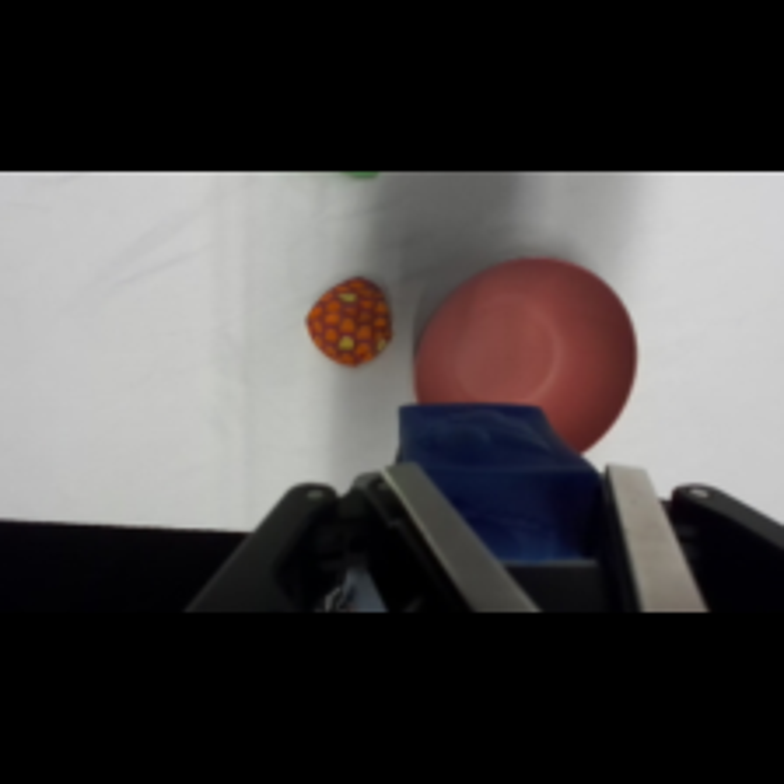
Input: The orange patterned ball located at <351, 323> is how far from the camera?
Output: 33.0 cm
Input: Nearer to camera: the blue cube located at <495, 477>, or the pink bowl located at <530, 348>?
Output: The blue cube
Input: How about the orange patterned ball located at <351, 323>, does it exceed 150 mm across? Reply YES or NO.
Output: NO
